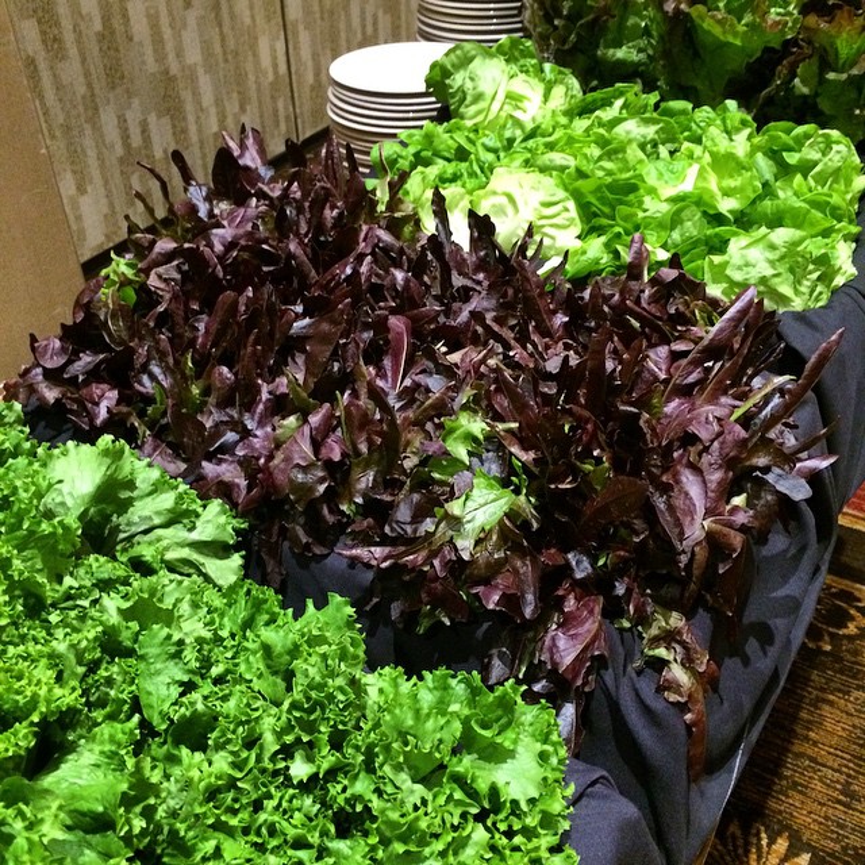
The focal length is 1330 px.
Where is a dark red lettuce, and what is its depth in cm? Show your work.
Pixel: (445, 415)
Edge pixels: (87, 287), (762, 530)
Span in the image = √((762 − 87)² + (530 − 287)²) = 717 px
Physical span ≈ 72.7 cm
Distance = focal length × physical span / span in the image = 1330 × 72.7 / 717 = 134.9 cm
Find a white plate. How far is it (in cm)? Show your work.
Pixel: (387, 68)
Edge pixels: (330, 75), (446, 49)
Span in the image = √((446 − 330)² + (75 − 49)²) = 119 px
Physical span ≈ 18.0 cm
Distance = focal length × physical span / span in the image = 1330 × 18.0 / 119 = 201.2 cm
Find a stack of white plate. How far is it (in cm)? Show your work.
Pixel: (380, 93)
Edge pixels: (337, 139), (433, 42)
Span in the image = √((433 − 337)² + (139 − 42)²) = 136 px
Physical span ≈ 19.9 cm
Distance = focal length × physical span / span in the image = 1330 × 19.9 / 136 = 194.6 cm
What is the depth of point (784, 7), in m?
1.709
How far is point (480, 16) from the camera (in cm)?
206.7
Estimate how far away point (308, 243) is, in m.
1.495
